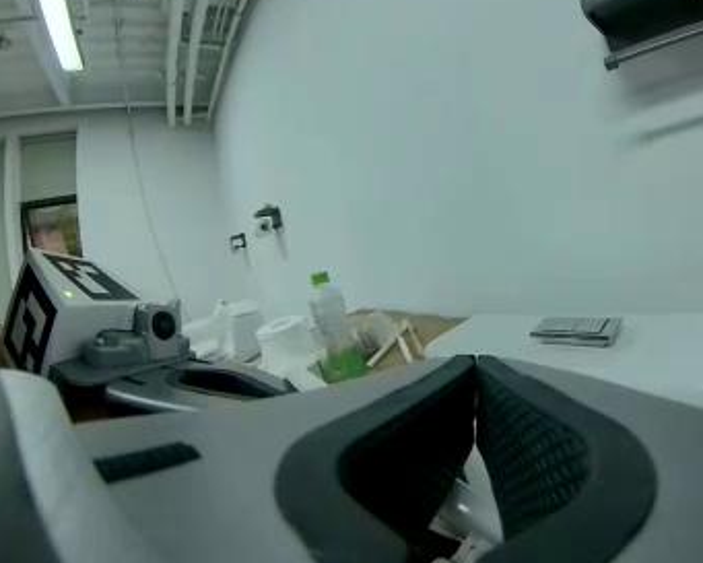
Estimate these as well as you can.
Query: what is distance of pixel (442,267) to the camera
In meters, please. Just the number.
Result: 0.664
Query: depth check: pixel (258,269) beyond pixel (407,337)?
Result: yes
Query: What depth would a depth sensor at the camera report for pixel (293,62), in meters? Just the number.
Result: 1.155
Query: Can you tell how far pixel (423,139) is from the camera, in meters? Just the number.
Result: 0.605
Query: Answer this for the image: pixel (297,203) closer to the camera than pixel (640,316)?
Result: no
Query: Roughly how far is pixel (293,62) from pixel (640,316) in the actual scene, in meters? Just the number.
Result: 1.434
